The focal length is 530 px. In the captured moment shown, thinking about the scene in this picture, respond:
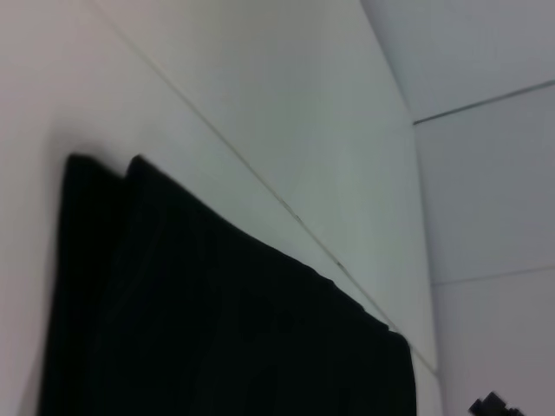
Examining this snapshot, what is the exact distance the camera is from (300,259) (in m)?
0.500

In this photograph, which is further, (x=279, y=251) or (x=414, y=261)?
(x=414, y=261)

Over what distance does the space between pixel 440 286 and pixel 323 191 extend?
22.30 inches

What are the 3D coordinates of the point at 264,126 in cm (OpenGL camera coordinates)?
(-0.6, 7.9, -49.1)

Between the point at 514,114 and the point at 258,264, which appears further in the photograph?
the point at 514,114

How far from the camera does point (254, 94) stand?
0.486m

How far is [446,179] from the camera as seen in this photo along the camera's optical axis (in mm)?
1151

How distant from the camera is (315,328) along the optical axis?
18.89 inches

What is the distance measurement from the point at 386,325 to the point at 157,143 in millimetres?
438

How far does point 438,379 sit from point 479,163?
46.0cm

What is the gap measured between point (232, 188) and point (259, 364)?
134 mm

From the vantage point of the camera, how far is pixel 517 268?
1003 mm

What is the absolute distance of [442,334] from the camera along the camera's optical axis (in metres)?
1.017

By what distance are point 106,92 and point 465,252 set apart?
2.989 ft

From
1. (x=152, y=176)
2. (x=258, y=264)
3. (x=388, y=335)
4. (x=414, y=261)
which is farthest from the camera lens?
(x=414, y=261)

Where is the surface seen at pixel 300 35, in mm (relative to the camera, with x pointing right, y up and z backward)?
(35, 212, -640)

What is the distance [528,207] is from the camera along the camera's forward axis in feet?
3.413

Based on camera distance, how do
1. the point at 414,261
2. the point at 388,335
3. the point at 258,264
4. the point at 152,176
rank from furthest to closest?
the point at 414,261 > the point at 388,335 > the point at 258,264 > the point at 152,176

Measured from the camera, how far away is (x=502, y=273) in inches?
39.84

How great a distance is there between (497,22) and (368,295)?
2.171ft

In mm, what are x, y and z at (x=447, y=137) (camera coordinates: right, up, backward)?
(393, 166, -1191)

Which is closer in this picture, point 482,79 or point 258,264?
point 258,264

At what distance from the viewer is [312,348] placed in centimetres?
46.7
